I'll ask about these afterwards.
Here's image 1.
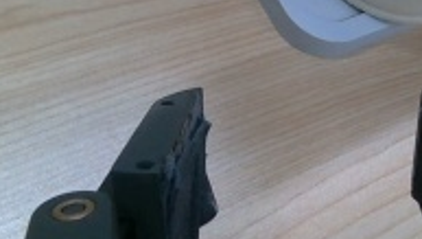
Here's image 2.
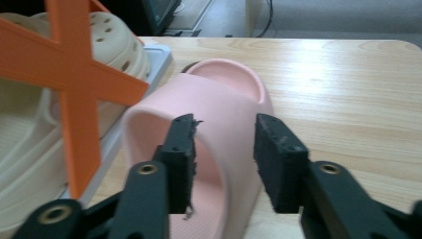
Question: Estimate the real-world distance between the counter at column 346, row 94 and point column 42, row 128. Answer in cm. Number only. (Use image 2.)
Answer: 27.9

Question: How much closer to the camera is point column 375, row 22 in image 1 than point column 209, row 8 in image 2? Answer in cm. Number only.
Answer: 166.1

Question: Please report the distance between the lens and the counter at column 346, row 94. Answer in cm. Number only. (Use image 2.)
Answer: 23.5

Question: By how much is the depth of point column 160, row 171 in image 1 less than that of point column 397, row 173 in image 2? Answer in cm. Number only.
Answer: 10.0

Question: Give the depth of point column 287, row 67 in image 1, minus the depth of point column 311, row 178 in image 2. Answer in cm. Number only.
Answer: 11.3

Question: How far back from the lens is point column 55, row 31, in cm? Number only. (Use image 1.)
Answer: 17.2

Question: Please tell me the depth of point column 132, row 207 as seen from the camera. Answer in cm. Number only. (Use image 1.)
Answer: 7.8

